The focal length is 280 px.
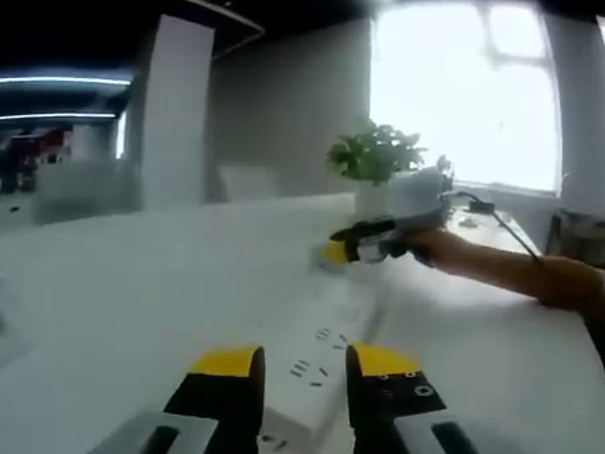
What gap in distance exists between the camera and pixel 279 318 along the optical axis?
28.4 centimetres

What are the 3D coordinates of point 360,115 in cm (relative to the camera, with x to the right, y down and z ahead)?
(52.7, -99.6, 235.3)

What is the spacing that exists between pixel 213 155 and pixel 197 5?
6.368 ft

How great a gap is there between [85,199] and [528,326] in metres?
1.30

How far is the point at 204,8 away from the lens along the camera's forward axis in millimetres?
2131

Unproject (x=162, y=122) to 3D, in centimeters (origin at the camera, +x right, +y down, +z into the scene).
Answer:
(-140.2, -103.9, 241.8)

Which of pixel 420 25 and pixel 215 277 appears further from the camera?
pixel 420 25

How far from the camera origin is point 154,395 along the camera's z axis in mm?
151

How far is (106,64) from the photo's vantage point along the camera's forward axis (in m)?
2.73

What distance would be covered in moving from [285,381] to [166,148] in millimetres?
2848

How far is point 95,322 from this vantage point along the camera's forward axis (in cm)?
21.7

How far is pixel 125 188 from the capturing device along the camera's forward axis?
0.98m

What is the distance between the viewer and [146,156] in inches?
93.03

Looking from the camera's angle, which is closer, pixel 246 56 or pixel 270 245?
pixel 270 245

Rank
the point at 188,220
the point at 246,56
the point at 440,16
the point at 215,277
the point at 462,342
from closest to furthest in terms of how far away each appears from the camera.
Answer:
1. the point at 462,342
2. the point at 215,277
3. the point at 188,220
4. the point at 440,16
5. the point at 246,56

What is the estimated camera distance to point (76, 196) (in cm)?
82.6

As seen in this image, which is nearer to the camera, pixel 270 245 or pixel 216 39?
pixel 270 245

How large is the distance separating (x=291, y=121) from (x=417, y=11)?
67.85 inches

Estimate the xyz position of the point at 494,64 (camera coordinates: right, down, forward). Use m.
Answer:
(1.589, -1.320, 1.611)

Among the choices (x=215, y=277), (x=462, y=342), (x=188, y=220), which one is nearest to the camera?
(x=462, y=342)

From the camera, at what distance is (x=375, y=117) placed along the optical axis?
2.32 metres

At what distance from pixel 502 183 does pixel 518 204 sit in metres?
0.22

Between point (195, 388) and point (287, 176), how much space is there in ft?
9.41
